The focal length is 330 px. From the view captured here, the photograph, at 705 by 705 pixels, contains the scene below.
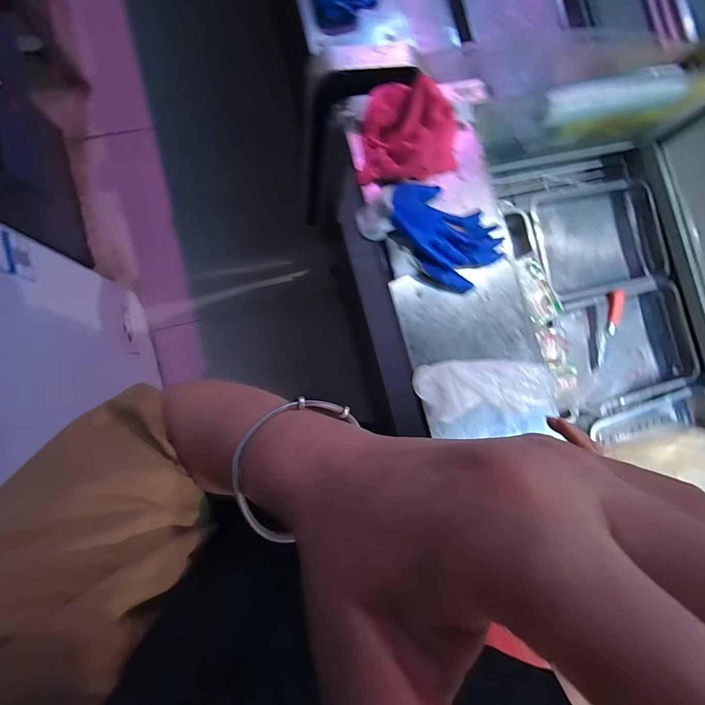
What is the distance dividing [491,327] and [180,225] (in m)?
1.304

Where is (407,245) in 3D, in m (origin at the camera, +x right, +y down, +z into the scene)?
(0.090, -0.175, 0.540)

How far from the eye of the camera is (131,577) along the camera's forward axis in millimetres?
139

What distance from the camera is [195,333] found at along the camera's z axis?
1.296 m

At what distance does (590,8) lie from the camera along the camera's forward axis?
0.907 metres

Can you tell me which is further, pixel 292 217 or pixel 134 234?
pixel 292 217

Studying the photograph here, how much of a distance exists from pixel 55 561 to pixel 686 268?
130.6 cm

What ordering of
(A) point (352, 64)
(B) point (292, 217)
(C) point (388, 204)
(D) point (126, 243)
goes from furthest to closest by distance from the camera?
1. (B) point (292, 217)
2. (D) point (126, 243)
3. (A) point (352, 64)
4. (C) point (388, 204)

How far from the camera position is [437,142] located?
0.535 m

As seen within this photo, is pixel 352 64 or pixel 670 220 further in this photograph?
pixel 670 220

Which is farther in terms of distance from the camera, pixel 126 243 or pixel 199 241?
pixel 199 241

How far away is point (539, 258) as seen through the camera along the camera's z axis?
2.796 feet

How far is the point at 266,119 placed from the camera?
4.728ft

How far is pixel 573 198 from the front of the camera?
3.037 ft

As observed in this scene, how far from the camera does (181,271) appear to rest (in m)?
1.344

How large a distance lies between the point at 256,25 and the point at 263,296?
3.629 feet

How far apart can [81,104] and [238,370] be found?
1196 mm

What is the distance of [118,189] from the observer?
1212mm

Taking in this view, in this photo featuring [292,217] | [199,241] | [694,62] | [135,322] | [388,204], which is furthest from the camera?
[292,217]

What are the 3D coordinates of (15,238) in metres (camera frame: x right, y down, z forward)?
(-0.715, -0.243, 0.698)

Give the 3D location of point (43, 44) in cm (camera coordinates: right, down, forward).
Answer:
(-102.1, -101.8, 108.5)

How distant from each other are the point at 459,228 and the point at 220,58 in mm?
1469

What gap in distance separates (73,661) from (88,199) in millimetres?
1569
